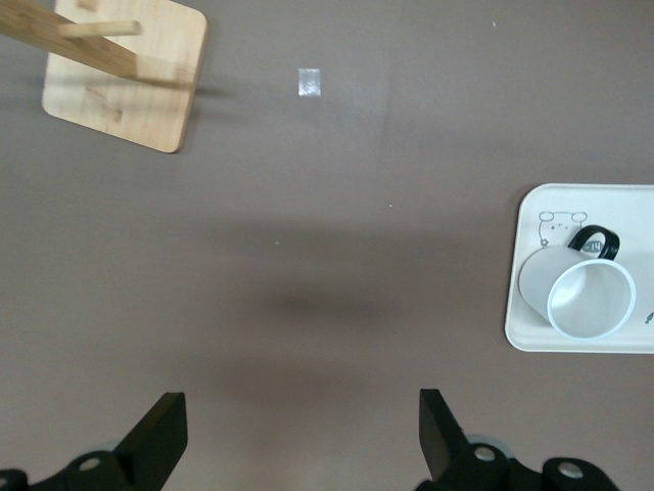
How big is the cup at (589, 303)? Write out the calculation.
Physical span ≈ 11.1 cm
Opposite edges: (559, 246), (606, 335)
Span in pixels = √((606 - 559)² + (335 - 246)²) = 101 px
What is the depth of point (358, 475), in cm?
57.3
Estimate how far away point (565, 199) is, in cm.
48.1
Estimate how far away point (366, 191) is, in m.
0.482
